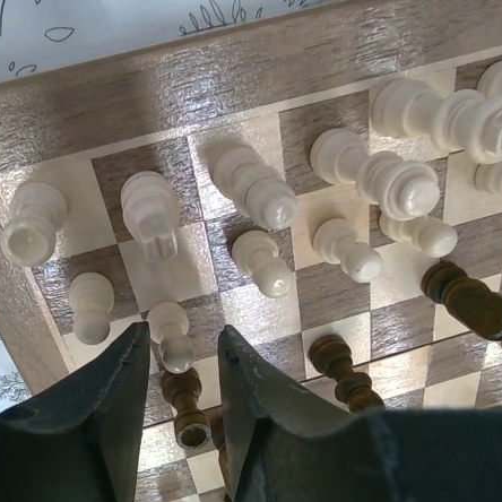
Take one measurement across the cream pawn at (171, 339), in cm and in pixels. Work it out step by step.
True span ≈ 2.7 cm
Edge pixels: (163, 302), (179, 372)
Span in pixels = √((179 - 163)² + (372 - 302)²) = 72 px
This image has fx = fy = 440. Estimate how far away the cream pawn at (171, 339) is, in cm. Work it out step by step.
Depth = focal length · true span / span in pixels = 440 · 2.7 / 72 = 16.5 cm
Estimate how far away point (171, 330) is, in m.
0.157
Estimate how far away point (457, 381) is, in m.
0.220
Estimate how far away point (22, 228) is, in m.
0.112
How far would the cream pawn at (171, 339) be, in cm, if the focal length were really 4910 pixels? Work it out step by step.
Depth = focal length · true span / span in pixels = 4910 · 2.7 / 72 = 184.1 cm
